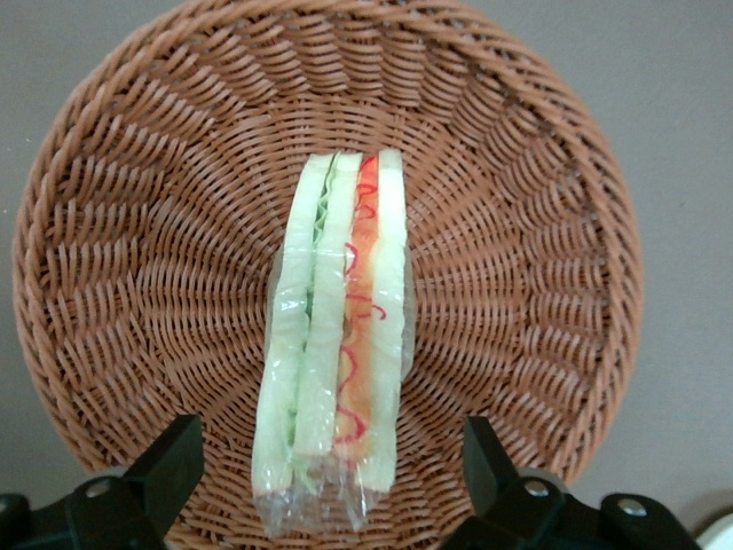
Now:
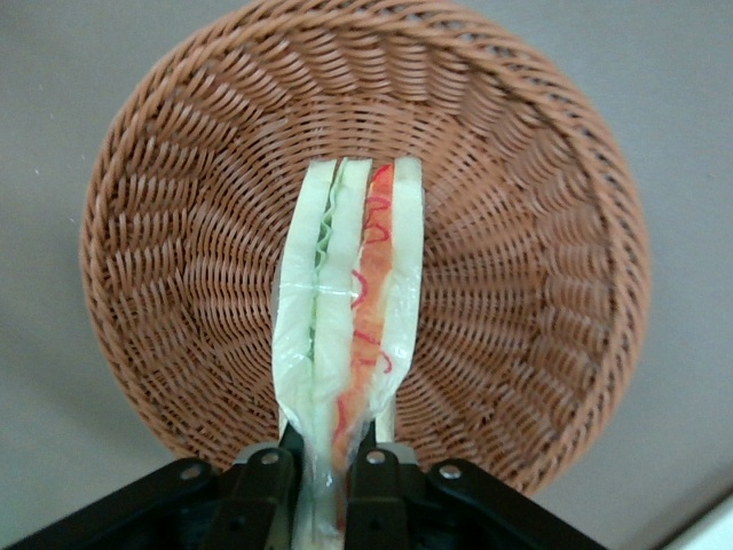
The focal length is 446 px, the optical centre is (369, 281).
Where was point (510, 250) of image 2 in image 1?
[496, 265]
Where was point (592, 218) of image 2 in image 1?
[586, 230]
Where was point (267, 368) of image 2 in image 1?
[225, 387]
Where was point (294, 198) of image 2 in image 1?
[274, 197]
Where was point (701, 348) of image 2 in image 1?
[676, 375]
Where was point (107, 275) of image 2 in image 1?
[45, 270]
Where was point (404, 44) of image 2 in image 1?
[406, 40]
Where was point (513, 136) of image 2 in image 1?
[507, 146]
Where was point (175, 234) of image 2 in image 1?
[132, 231]
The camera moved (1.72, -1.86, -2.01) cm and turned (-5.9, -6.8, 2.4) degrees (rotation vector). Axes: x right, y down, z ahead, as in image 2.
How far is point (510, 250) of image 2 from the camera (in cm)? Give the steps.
Match in image 1: (496, 265)
Lens distortion: small
With the camera's turn undone = (496, 265) rotated by (5.9, 6.8, -2.4) degrees = (555, 210)
Shift in x = 555 - 510 = 45 px
Pixels from centre = 555 - 369 = 186 px
Depth = (focal length * move right - pixels from centre * move ahead) / shift = (446 * 1.72 - 186 * (-2.01)) / 45 = (767.12 - (-373.86)) / 45 = 1140.98 / 45 = 25.4 cm
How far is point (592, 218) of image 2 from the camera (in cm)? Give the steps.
Match in image 1: (586, 230)
Lens distortion: small
With the camera's turn undone = (586, 230) rotated by (5.9, 6.8, -2.4) degrees = (657, 166)
Shift in x = 657 - 592 = 65 px
Pixels from centre = 657 - 369 = 288 px
Depth = (focal length * move right - pixels from centre * move ahead) / shift = (446 * 1.72 - 288 * (-2.01)) / 65 = (767.12 - (-578.88)) / 65 = 1346 / 65 = 20.7 cm
